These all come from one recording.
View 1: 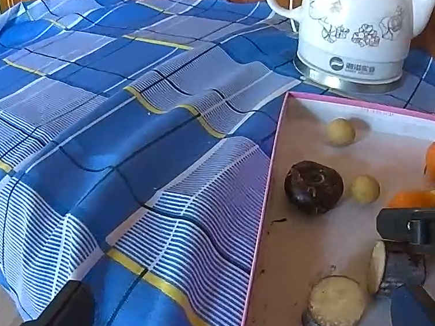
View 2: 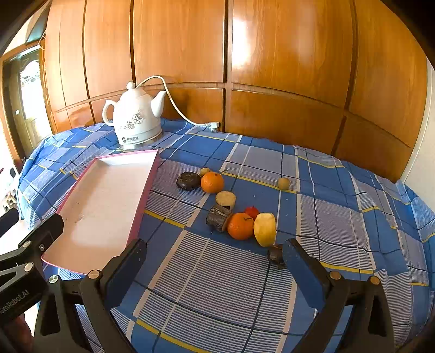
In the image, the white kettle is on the left.
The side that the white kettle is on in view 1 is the right.
